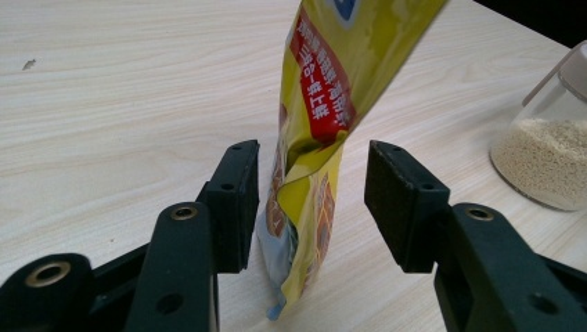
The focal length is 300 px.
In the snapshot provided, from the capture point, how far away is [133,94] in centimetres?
22.9

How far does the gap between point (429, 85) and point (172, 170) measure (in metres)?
0.272

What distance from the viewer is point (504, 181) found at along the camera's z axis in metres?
0.235

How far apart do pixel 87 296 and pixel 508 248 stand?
0.275 feet

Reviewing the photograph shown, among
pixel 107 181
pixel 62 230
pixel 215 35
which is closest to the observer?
pixel 62 230

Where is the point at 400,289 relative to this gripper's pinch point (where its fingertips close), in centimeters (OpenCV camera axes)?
(4.8, 6.5, 5.0)

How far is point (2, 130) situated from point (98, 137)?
0.055m

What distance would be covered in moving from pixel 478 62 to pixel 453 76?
0.240 feet

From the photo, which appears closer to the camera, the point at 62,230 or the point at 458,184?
the point at 62,230

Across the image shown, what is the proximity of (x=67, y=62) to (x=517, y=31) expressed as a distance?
2.059 feet

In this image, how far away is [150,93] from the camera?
0.764 ft

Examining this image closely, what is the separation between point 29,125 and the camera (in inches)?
7.57

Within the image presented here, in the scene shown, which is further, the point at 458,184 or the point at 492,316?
the point at 458,184

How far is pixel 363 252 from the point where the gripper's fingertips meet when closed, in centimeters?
8.3

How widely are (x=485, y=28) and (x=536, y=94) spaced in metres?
0.331

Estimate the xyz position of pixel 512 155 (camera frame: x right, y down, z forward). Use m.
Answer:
(0.166, -0.008, 0.225)

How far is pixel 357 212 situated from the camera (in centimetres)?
19.1

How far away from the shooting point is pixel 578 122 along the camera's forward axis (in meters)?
0.189

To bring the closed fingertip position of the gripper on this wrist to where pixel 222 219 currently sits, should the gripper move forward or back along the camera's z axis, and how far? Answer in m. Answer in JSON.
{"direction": "back", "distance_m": 0.033}

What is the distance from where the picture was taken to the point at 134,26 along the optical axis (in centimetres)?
29.5

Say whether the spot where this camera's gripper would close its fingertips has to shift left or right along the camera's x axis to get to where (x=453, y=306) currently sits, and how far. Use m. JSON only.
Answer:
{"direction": "right", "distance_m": 0.026}

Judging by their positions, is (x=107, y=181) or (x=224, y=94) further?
(x=224, y=94)

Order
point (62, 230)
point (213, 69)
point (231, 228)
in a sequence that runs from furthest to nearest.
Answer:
point (213, 69) > point (62, 230) > point (231, 228)

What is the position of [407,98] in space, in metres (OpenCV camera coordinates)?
(0.112, -0.066, 0.293)

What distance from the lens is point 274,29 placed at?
344 mm

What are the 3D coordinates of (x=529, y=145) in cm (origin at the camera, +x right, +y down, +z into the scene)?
(17.0, -1.5, 21.4)

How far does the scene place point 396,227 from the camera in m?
0.087
